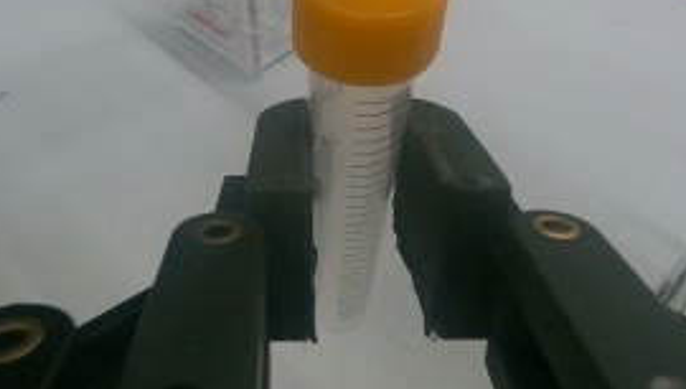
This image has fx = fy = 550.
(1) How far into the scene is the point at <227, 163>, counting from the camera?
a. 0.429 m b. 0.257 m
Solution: b.
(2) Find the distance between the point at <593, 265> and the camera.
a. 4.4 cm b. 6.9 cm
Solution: b.
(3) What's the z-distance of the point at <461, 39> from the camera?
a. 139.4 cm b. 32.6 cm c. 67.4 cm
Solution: b.
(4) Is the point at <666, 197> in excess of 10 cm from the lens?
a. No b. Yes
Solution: b.
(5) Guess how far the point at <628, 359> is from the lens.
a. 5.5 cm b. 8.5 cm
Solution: a.
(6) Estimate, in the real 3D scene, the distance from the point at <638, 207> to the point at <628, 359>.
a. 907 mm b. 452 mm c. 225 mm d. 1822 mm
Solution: c.
